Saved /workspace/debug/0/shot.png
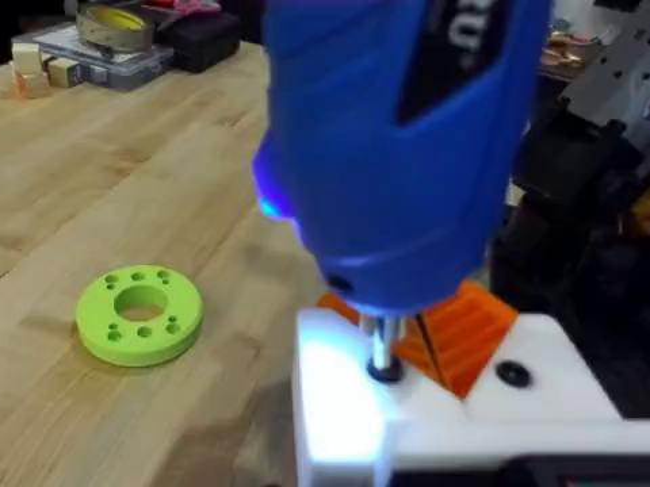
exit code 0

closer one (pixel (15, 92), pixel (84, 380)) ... pixel (84, 380)
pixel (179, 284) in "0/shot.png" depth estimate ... 36.6 cm
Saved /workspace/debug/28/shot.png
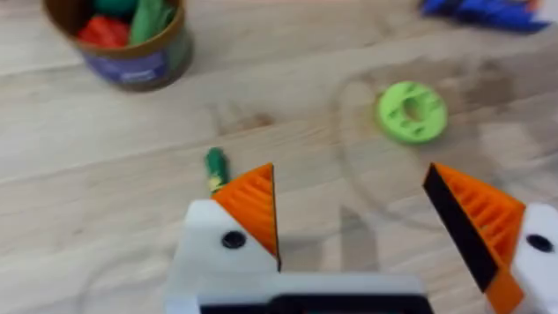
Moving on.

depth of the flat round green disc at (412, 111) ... 44.6 cm
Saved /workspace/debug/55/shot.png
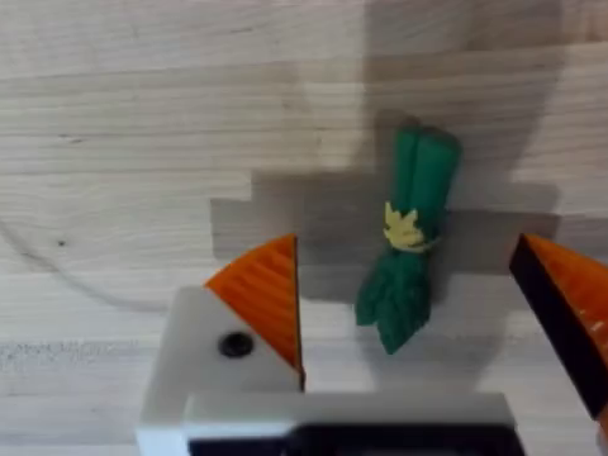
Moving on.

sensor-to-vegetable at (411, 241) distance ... 18.0 cm
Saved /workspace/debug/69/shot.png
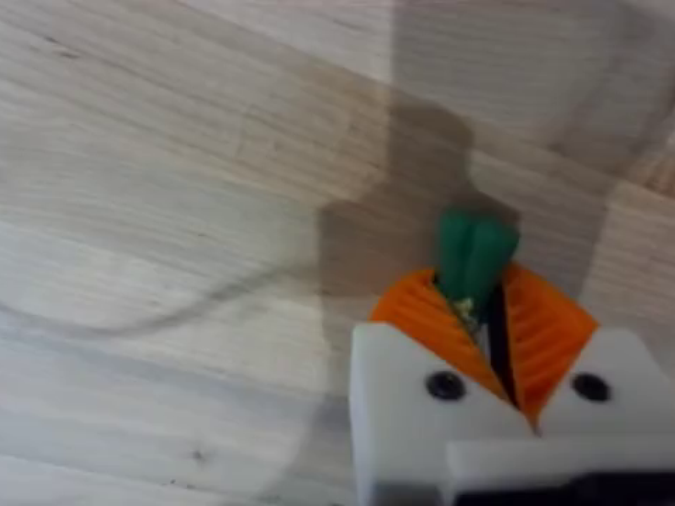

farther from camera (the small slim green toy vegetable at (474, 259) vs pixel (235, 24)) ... the small slim green toy vegetable at (474, 259)
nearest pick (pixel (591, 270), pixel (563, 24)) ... pixel (563, 24)
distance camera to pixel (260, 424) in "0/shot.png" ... 31.1 cm
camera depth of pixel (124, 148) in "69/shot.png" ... 16.8 cm
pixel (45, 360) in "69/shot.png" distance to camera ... 21.7 cm
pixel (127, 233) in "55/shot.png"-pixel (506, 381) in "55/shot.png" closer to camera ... pixel (127, 233) in "55/shot.png"
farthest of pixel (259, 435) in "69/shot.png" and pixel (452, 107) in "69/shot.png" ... pixel (259, 435) in "69/shot.png"
